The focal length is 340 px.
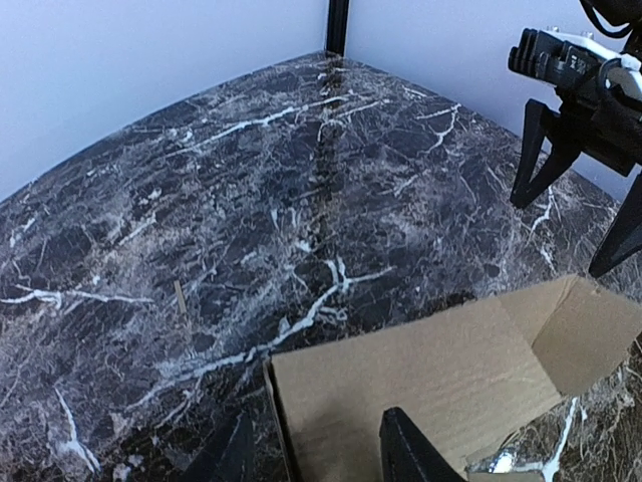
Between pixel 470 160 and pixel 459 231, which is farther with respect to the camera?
pixel 470 160

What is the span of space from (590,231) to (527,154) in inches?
8.68

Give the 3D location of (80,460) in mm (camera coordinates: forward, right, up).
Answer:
(161, -155, -146)

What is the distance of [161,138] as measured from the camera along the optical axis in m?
0.390

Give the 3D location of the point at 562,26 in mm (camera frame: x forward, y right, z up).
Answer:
(346, 371, 320)

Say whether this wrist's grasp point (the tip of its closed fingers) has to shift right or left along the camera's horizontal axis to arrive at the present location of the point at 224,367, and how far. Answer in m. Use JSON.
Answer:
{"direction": "left", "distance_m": 0.062}

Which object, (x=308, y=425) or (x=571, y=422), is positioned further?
(x=571, y=422)

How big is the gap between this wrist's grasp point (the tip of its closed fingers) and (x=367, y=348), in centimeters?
4.1

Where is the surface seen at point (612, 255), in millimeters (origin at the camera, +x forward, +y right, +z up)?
(143, 170, -7)

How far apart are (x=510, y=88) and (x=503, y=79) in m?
0.019

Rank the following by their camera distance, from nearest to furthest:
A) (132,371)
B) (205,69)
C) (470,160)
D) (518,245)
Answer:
(132,371) → (518,245) → (470,160) → (205,69)

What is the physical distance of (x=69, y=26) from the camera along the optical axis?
11.53 inches

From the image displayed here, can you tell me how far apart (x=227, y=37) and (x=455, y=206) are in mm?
439

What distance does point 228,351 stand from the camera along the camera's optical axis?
0.740ft

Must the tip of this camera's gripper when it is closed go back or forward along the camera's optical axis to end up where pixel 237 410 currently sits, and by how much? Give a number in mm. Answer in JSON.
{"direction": "forward", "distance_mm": 107}

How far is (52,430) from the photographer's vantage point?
0.170 m

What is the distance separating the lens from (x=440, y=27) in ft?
1.611

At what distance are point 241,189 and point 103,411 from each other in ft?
0.765

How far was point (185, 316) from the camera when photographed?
0.787 ft

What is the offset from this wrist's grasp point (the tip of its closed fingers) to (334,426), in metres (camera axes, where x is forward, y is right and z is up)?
(0.012, 0.005, -0.008)

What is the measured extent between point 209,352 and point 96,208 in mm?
207

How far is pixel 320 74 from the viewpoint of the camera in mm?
521

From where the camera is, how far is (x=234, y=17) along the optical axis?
0.468 metres

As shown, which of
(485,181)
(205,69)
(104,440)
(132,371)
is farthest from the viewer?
(205,69)

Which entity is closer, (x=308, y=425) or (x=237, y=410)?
(x=308, y=425)

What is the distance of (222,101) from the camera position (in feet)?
1.476

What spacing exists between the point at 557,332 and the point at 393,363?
0.414 feet
